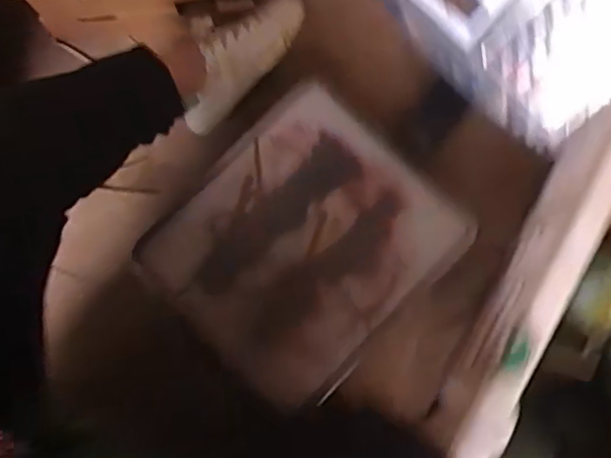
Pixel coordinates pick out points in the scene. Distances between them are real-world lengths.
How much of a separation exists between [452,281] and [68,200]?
1.469ft

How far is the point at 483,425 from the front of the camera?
1.501ft

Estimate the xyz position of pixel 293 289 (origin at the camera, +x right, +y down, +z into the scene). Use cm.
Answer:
(-1.4, 7.2, 74.0)

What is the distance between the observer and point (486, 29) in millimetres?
547

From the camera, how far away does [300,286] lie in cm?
74.0

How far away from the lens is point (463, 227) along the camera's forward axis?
2.457ft

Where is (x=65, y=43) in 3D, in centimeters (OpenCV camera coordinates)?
(-33.9, -26.3, 87.9)

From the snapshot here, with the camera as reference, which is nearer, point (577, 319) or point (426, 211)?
point (577, 319)

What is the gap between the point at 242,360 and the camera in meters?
0.699

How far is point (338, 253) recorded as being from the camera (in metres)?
0.748

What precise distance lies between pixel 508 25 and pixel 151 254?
465 mm

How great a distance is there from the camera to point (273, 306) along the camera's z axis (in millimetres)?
733

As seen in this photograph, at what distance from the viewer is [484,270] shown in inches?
29.43

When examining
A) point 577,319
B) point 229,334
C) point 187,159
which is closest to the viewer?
point 577,319

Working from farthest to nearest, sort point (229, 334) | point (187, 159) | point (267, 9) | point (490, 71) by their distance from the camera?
point (187, 159) > point (267, 9) > point (229, 334) > point (490, 71)

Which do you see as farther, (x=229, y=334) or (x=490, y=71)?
(x=229, y=334)

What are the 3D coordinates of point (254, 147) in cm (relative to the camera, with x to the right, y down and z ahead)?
(-6.3, -10.1, 77.0)

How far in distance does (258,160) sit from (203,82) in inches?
5.01

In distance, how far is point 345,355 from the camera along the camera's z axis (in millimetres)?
714

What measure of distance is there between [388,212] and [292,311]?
16.7cm

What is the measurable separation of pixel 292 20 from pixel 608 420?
61.4cm

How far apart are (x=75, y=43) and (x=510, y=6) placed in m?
0.614
